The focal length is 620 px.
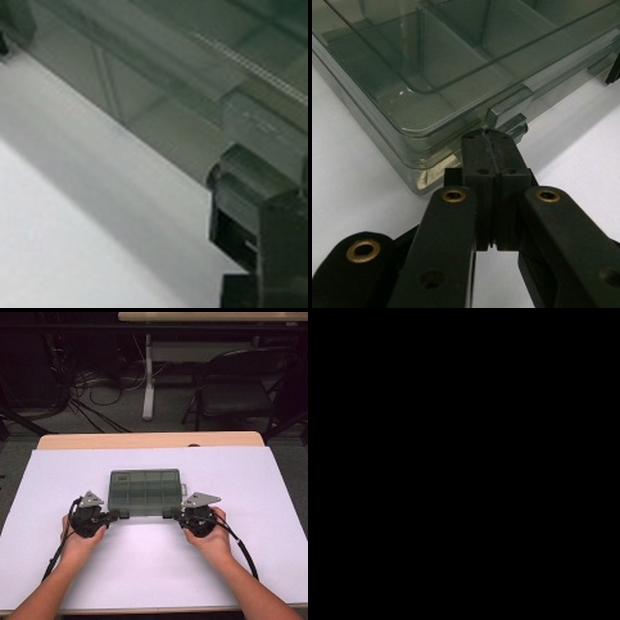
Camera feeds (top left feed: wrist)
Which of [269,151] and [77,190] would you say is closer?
[269,151]

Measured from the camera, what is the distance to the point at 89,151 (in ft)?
0.547

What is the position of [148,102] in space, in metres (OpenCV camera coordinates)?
(-0.001, -0.012, 0.146)

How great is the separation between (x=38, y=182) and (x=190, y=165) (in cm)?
4.0

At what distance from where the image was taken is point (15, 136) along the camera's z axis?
0.173 meters

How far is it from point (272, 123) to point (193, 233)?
0.161ft

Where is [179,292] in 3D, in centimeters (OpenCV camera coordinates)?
(0.6, 3.1, 13.5)

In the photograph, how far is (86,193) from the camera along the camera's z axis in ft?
0.516

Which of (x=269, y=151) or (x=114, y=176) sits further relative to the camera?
(x=114, y=176)

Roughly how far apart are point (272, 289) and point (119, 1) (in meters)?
0.077

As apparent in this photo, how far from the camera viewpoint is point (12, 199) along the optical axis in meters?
0.159

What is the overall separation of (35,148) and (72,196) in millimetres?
20

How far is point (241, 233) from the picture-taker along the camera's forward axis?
117 millimetres

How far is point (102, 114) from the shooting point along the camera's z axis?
175mm

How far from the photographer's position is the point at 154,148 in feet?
0.532

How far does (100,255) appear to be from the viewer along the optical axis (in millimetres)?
144

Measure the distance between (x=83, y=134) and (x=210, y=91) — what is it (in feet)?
0.198

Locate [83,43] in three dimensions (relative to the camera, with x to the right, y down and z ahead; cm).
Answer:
(-1.6, -2.6, 15.4)

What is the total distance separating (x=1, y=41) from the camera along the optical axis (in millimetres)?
189
